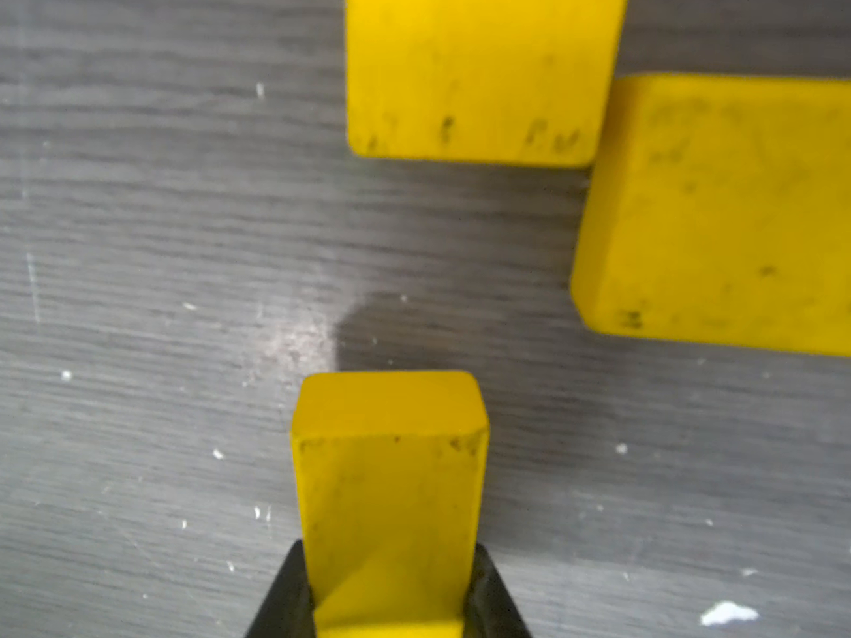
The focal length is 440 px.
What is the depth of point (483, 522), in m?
0.094
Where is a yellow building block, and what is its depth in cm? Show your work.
Pixel: (359, 410)
Edge pixels: (303, 536), (476, 536)
Apparent size = 476 - 303 = 173 px
Physical size ≈ 2.9 cm
Distance = focal length · physical size / apparent size = 440 · 2.9 / 173 = 7.4 cm
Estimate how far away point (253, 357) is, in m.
0.085
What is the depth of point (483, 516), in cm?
9.3
